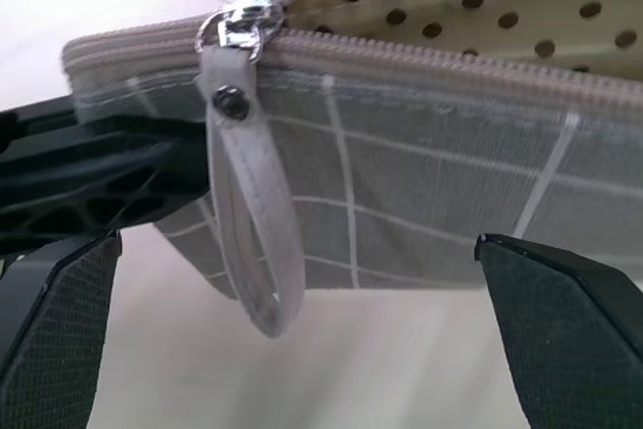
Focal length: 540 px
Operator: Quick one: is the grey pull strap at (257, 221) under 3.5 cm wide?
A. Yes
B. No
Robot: A
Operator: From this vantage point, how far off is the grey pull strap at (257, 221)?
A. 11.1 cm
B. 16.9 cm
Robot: A
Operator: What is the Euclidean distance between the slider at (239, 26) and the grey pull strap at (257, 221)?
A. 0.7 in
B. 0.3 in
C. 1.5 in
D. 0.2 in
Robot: C
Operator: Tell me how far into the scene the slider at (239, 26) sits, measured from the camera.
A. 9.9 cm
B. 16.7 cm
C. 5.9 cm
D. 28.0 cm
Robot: A
